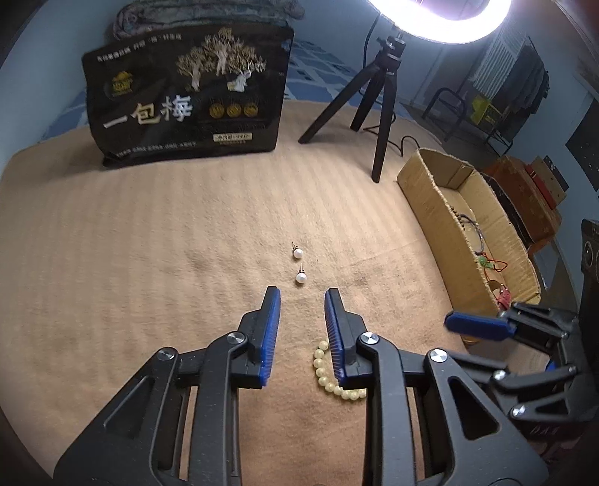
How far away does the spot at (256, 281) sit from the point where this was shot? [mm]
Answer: 188 millimetres
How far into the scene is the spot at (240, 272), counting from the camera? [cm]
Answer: 18.8 centimetres
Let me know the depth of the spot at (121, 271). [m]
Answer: 0.156 metres
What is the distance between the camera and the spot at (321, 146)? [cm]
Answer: 32.0 centimetres
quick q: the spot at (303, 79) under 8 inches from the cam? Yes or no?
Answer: no
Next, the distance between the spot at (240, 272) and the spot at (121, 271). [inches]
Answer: 4.4 inches
